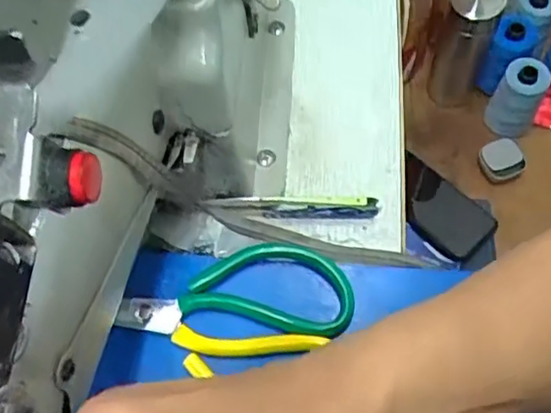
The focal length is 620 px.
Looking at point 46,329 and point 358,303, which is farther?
point 358,303

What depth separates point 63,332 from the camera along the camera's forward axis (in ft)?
0.830

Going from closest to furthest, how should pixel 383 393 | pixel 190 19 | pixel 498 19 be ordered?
pixel 383 393
pixel 190 19
pixel 498 19

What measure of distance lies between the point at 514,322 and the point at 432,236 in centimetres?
60.5

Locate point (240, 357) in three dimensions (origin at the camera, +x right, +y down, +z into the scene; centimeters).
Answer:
(-2.1, 9.0, 36.8)

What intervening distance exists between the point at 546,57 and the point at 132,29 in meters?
0.708

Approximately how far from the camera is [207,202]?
16.41 inches

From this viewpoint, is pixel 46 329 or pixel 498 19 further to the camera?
pixel 498 19

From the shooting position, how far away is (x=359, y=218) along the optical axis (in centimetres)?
42.2

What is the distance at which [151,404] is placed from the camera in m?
0.207

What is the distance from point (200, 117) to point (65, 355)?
5.60 inches

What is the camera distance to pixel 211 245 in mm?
426

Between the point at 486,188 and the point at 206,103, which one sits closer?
the point at 206,103

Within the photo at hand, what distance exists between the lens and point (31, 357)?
0.239 m

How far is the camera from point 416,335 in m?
0.242

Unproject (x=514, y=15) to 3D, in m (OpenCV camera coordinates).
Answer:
(0.297, -0.238, 0.761)

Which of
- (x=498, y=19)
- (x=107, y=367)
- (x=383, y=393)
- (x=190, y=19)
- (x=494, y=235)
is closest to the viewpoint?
(x=383, y=393)

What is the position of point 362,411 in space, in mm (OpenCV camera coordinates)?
(31, 74, 222)

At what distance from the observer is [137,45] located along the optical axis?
0.977 ft

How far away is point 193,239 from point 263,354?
0.102 metres

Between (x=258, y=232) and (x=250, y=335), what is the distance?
0.066m

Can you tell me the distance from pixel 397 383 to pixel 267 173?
23.4cm

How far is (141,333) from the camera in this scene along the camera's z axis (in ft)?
1.226
